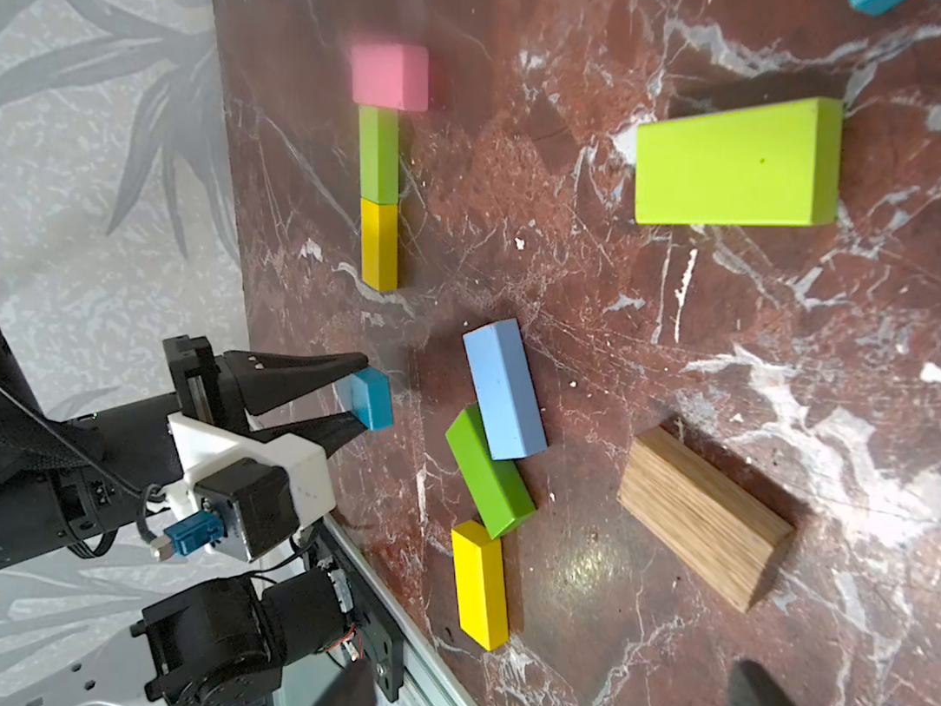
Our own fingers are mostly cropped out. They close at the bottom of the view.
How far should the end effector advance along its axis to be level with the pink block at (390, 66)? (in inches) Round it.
Estimated 11 inches.
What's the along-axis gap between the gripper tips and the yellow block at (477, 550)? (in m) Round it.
Approx. 0.18 metres.
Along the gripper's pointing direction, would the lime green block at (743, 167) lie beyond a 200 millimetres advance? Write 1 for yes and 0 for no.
0
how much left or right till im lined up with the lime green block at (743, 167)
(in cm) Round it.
5 centimetres to the right to line up with the lime green block at (743, 167).
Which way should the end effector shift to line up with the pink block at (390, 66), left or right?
It's left for the pink block at (390, 66).
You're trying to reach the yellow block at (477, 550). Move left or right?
Easy: left.
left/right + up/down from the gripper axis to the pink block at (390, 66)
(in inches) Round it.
In the gripper's frame, pointing the fingers straight at the pink block at (390, 66) calls for a shift of 3 inches to the left and 3 inches up.
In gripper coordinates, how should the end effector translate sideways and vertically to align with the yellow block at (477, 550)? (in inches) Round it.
To line the gripper up with the yellow block at (477, 550) in its own frame, it should move 2 inches to the left and 6 inches down.
